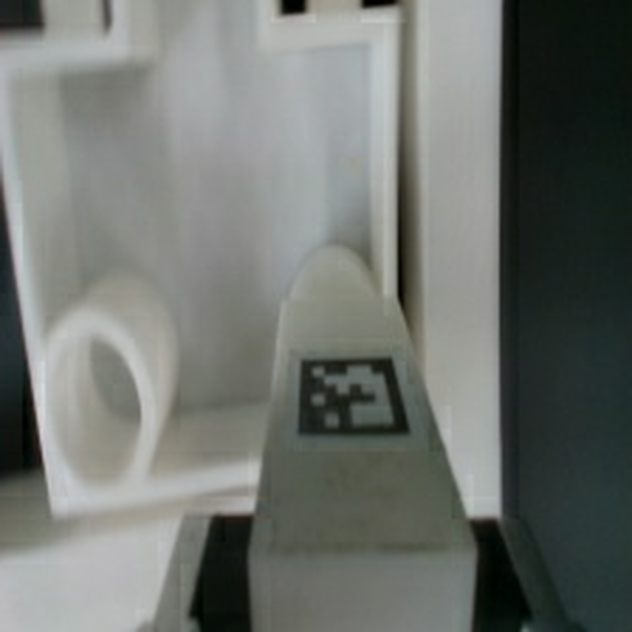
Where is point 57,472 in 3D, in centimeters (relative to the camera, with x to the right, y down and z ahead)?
(-7.7, 2.7, 13.2)

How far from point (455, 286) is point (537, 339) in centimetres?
5.3

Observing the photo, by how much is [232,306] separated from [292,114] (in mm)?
41

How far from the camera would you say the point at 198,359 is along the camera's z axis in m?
0.153

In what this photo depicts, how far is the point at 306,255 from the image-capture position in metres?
0.148

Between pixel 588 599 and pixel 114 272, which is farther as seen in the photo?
pixel 588 599

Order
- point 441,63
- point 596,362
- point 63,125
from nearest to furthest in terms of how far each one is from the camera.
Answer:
point 441,63 → point 63,125 → point 596,362

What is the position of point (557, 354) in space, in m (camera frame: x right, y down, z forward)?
(0.084, 0.009, 0.158)

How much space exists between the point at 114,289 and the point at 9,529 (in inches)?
2.00

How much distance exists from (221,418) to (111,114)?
0.064 meters

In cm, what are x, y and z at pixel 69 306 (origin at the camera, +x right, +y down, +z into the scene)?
(-7.9, -0.1, 14.0)

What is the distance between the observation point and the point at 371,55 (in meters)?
0.139

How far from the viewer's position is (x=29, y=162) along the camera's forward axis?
0.405 ft

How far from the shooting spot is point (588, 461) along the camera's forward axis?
166 millimetres

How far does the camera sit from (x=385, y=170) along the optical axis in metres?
0.119

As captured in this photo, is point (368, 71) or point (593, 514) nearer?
point (368, 71)

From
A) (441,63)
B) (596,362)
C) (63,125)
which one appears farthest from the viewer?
(596,362)

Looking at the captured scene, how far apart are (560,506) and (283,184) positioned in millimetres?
123

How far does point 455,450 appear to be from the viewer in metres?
0.131

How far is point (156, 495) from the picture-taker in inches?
5.19

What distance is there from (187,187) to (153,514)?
5.8 cm

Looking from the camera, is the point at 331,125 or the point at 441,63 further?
the point at 331,125

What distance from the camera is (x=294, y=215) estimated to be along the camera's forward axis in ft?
0.479
